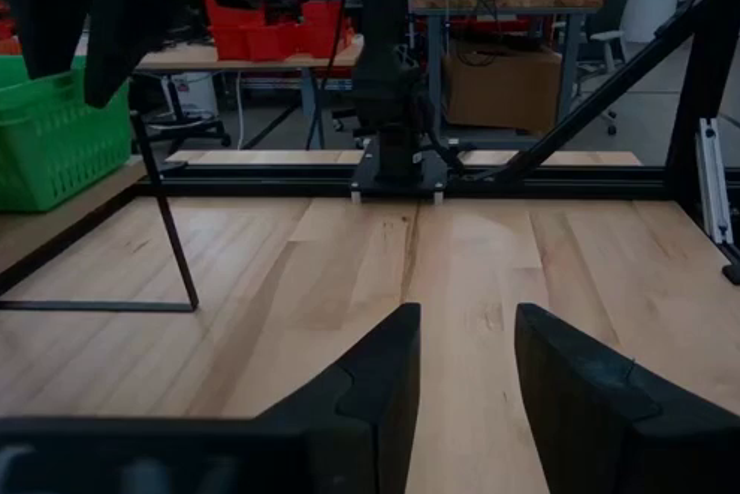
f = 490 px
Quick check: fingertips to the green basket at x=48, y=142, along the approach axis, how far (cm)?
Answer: around 17.8 centimetres
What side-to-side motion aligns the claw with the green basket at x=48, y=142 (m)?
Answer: left 0.229 metres
